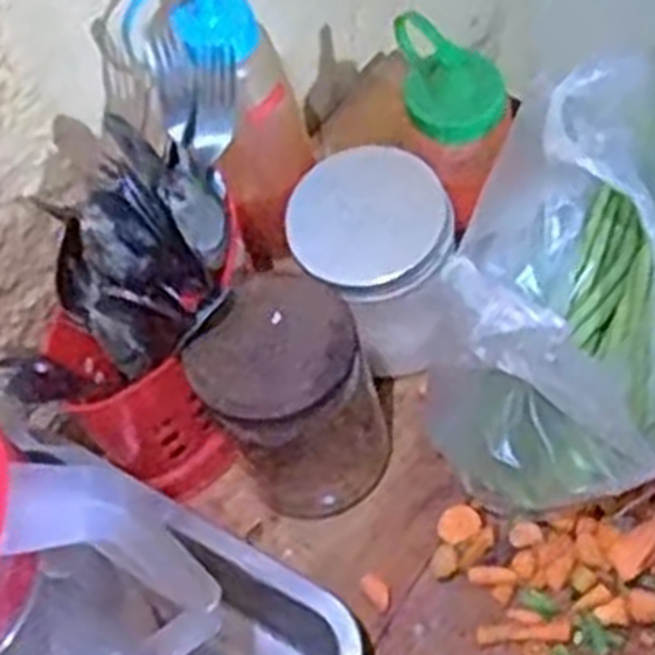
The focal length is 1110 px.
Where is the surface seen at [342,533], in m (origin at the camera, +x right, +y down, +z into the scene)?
(0.010, 0.116, 0.628)

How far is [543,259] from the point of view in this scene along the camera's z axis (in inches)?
24.82

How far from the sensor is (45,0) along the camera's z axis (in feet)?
1.872

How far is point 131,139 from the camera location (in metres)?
0.554

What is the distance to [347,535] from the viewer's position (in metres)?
0.628

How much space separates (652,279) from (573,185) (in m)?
0.074

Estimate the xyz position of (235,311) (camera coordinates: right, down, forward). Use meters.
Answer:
(-0.043, -0.007, 0.561)

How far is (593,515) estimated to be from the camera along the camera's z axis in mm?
593

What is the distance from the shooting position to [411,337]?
62.6 centimetres

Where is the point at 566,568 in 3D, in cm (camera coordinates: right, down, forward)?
(12.8, 12.9, 57.9)

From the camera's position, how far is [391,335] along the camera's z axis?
2.076 ft

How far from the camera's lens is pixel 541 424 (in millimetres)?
545

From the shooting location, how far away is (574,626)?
56.6 centimetres
